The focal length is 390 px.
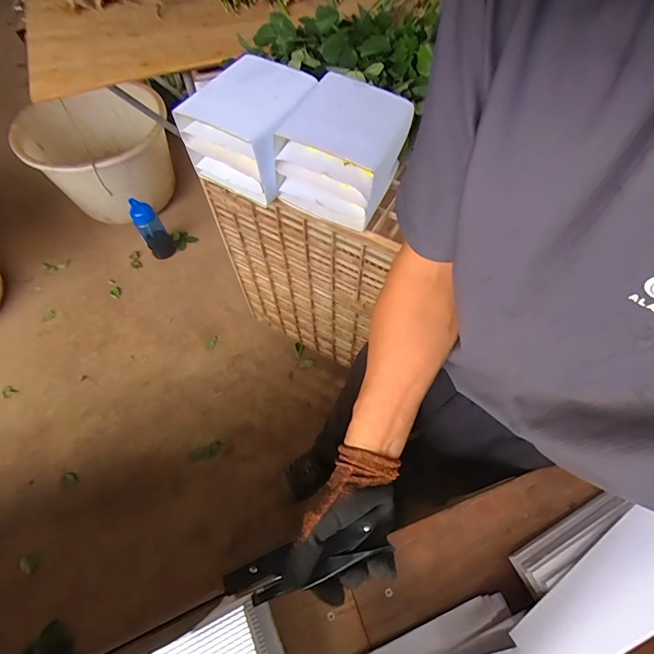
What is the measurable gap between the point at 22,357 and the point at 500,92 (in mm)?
1783

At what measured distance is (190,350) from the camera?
144.4 centimetres

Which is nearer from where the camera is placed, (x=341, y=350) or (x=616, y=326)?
(x=616, y=326)

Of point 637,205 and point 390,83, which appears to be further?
point 390,83

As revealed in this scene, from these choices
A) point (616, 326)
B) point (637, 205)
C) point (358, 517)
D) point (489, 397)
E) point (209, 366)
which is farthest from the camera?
point (209, 366)

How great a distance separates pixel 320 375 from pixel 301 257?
54.0 centimetres

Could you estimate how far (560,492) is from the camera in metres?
0.469

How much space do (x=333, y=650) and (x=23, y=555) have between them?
3.905 ft

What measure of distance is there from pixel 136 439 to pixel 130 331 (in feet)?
1.428

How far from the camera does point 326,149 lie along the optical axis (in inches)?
25.74

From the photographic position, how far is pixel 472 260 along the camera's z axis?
298 mm

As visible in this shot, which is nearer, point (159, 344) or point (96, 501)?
point (96, 501)

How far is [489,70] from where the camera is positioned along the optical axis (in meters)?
0.208

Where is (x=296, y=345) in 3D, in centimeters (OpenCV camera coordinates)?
(-11.3, 6.8, 142.6)

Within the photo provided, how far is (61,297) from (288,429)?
1.115 meters

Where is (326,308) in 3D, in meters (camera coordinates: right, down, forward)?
(-0.002, -0.051, 1.079)

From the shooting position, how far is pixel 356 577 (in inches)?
13.64

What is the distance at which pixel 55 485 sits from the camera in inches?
48.06

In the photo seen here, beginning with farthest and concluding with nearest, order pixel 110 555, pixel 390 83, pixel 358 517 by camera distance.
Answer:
1. pixel 110 555
2. pixel 390 83
3. pixel 358 517

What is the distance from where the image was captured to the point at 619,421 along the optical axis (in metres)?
0.275

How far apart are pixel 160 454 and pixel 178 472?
0.282 ft

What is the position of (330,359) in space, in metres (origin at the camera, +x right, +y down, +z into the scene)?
(0.013, 0.116, 1.366)

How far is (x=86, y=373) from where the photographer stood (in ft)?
4.709
